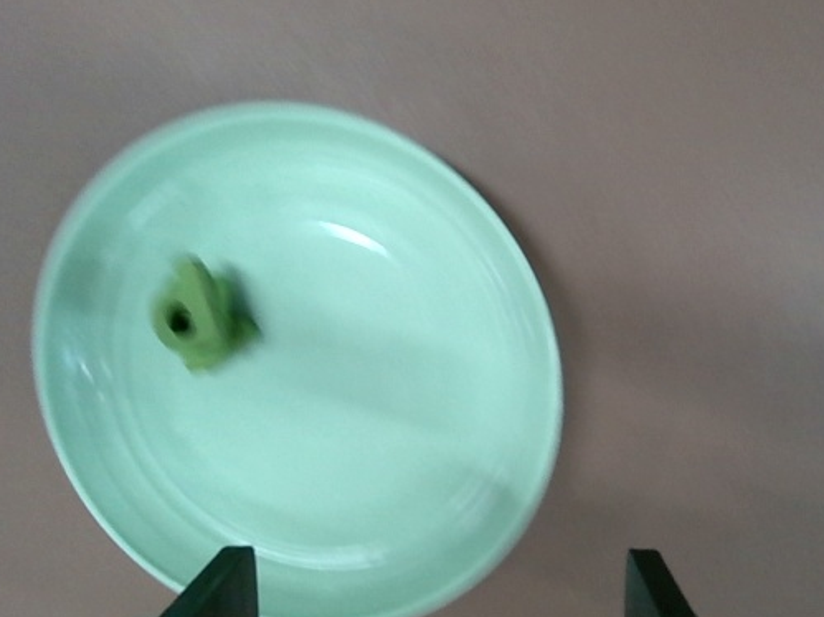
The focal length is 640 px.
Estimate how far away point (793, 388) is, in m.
0.24
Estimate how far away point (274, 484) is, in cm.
26.8
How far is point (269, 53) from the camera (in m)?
0.24
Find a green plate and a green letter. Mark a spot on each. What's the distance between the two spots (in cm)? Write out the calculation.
Green plate: pixel (494, 469), depth ~ 24.9 cm
Green letter: pixel (195, 314), depth ~ 22.8 cm
Gap across the image ~ 12.3 cm
Depth gap = 24.9 - 22.8 = 2.1 cm
Distance = sqrt(gap across the image**2 + depth gap**2) = sqrt(12.3**2 + 2.1**2) = 12.5 cm
